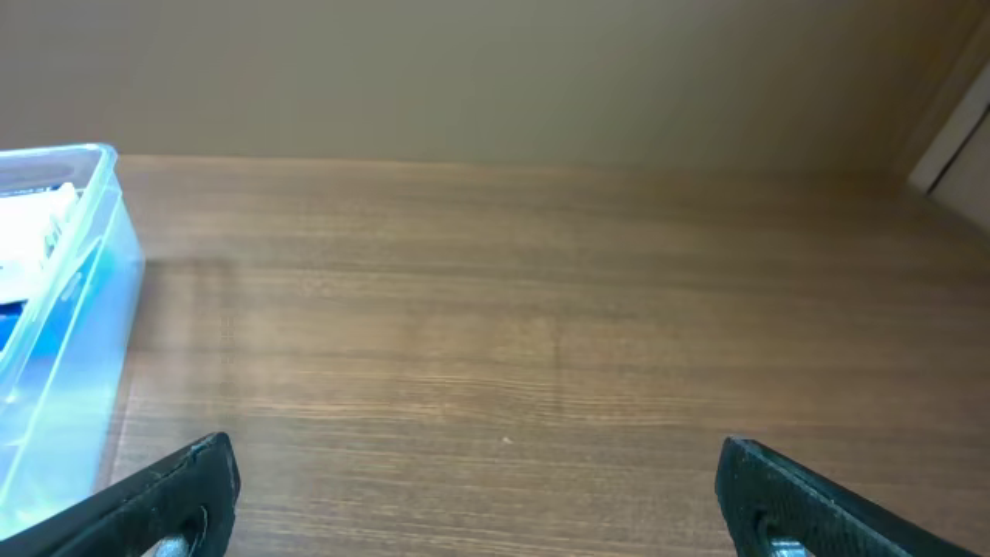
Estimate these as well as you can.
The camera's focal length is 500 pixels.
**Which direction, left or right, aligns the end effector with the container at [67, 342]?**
It's left for the container.

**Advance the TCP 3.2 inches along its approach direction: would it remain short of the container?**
yes

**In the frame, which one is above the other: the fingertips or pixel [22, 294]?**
In the frame, pixel [22, 294] is above the fingertips.

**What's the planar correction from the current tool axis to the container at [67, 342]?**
Go 8.5 inches left and 2.6 inches down.

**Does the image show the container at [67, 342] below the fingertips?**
No.

